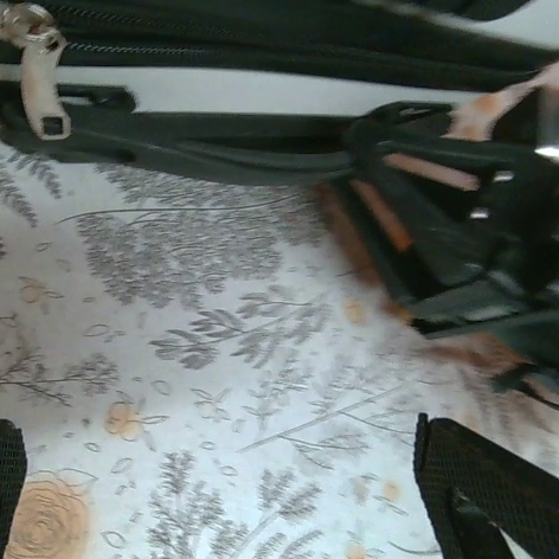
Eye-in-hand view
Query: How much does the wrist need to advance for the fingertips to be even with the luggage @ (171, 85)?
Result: 4.0 in
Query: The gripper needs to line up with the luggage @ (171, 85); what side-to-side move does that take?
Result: Left 0.7 in
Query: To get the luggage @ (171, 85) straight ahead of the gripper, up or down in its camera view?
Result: Up
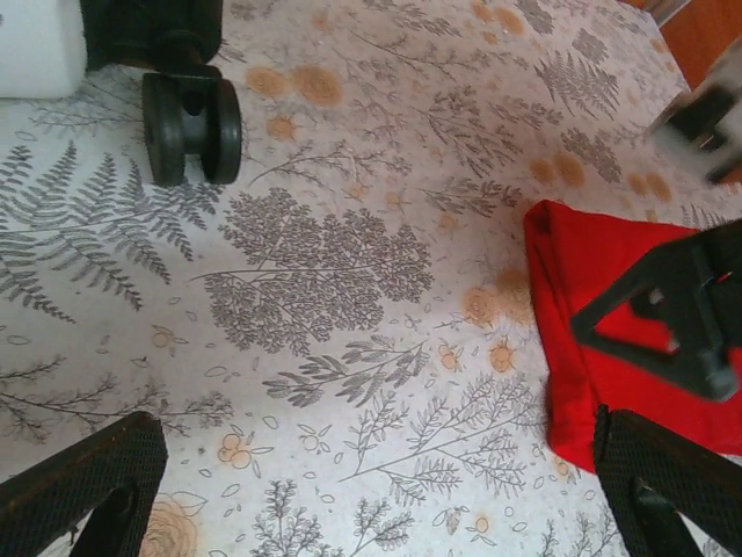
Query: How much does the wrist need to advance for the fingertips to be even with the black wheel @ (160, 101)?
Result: 6.2 in
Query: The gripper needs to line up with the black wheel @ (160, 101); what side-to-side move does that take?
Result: Left 4.1 in
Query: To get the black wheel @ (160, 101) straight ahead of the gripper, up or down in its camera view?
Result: Up
